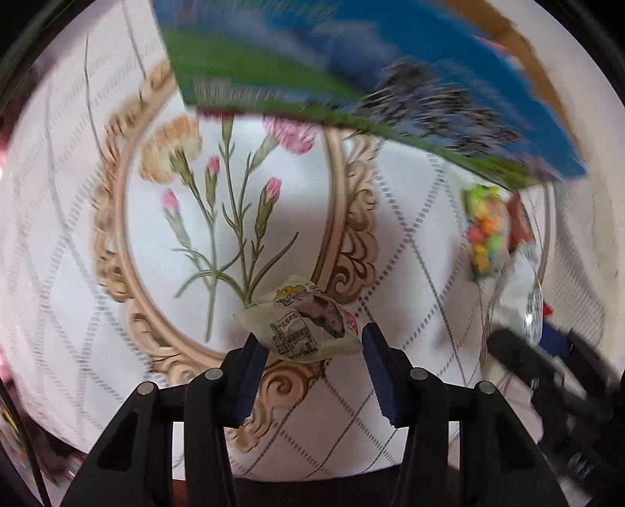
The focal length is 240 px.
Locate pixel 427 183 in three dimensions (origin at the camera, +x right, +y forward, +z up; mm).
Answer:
(97, 183, 68)

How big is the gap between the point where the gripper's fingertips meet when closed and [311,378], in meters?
0.049

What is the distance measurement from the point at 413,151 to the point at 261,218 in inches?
5.56

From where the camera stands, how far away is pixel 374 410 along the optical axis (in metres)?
0.168

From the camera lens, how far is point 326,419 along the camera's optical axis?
0.154 metres

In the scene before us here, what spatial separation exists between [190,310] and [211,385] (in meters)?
0.076

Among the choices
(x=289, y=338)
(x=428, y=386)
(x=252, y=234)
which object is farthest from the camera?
(x=252, y=234)

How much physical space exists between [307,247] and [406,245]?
79 millimetres

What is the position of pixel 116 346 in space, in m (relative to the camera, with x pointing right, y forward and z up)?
(-0.128, 0.108, -0.054)

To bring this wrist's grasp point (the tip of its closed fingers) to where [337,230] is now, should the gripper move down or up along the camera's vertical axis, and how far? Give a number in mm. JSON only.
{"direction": "up", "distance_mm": 56}

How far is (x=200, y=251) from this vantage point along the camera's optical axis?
0.431ft

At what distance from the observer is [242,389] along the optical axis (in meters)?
0.071

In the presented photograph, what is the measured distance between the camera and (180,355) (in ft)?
0.411

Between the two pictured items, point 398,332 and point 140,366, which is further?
point 398,332

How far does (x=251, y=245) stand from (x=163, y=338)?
0.270 feet

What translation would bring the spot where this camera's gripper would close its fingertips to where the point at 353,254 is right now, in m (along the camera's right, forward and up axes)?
(0.027, 0.034, 0.041)

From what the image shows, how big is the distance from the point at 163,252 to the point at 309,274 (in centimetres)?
9.4

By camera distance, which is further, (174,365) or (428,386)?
(174,365)

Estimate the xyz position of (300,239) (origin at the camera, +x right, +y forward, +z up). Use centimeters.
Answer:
(-0.9, 15.2, 1.5)

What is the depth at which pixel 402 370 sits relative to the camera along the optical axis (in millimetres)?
77

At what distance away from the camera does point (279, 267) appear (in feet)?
0.488

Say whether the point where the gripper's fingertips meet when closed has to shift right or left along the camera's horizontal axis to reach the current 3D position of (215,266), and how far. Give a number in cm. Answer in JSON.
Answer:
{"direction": "left", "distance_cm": 6.0}

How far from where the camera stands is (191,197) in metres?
0.129

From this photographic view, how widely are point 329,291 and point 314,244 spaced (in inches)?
1.29

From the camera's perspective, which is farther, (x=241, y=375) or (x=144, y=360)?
(x=144, y=360)

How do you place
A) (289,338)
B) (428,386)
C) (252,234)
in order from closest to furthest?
(428,386) < (289,338) < (252,234)

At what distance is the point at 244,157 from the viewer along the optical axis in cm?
14.0
